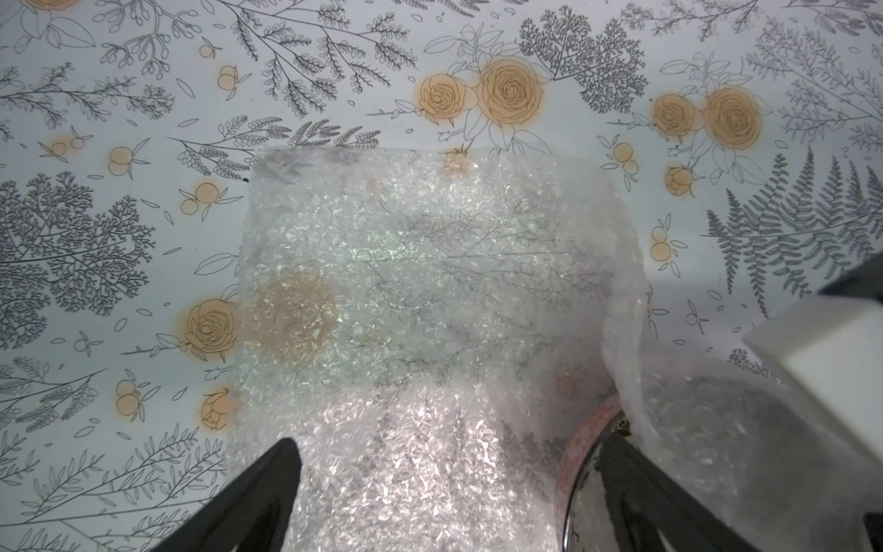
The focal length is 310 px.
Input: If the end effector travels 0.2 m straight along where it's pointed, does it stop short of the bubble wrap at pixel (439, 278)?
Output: No.
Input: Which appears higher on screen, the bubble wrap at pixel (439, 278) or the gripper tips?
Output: The bubble wrap at pixel (439, 278).
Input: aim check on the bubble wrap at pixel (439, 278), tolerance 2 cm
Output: Yes.
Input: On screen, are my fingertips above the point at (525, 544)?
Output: Yes.
